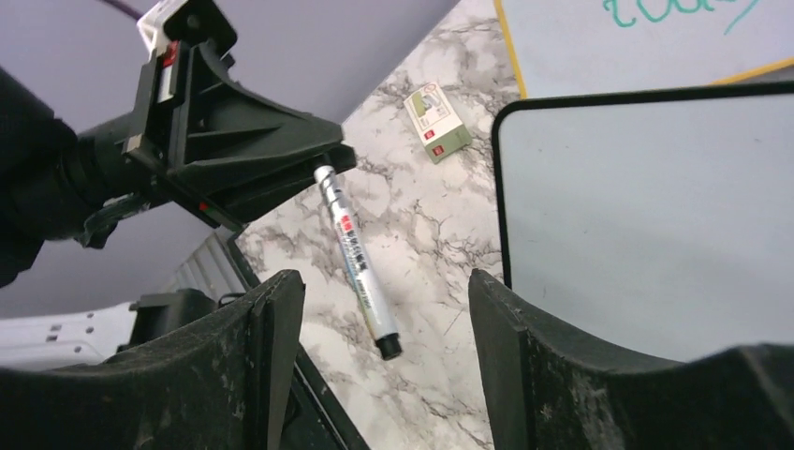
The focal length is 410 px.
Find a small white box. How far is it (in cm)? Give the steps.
Pixel: (445, 136)
Edge pixels: (417, 131), (454, 110)
Size in pixels = √((454 - 417)² + (131 - 110)²) = 43 px
Real size ≈ 5.2 cm
Distance = focal length · real size / size in pixels = 410 · 5.2 / 43 = 49.6 cm
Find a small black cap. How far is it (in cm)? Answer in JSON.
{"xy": [387, 344], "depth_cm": 15.4}
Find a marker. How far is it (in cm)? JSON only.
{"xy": [378, 319], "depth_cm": 15.8}
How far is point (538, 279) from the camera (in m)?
0.271
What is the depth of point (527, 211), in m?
0.255
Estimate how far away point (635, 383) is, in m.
0.045
